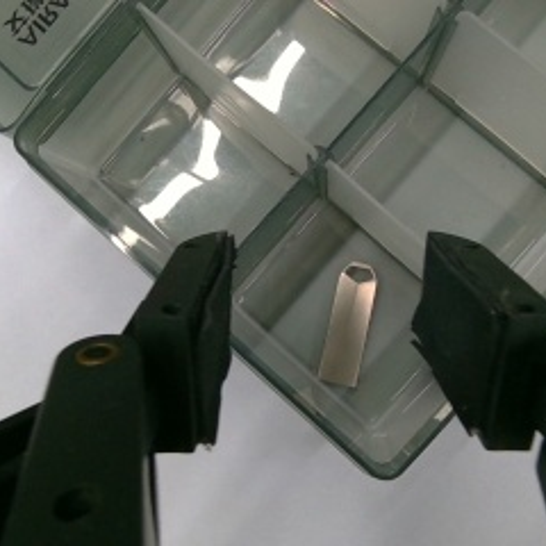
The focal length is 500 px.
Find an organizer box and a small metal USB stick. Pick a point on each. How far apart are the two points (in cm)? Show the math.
Organizer box: at (406, 171), depth: about 15.9 cm
Small metal USB stick: at (346, 324), depth: about 15.6 cm
Gap in the image plane: about 5.2 cm
Depth gap = 15.9 - 15.6 = 0.3 cm
Straight-line distance = sqrt(gap in the image plane^2 + depth gap^2) = sqrt(5.2^2 + 0.3^2) = 5.2 cm
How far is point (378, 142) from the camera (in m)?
0.159
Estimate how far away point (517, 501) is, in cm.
15.3
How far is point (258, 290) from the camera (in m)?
0.160
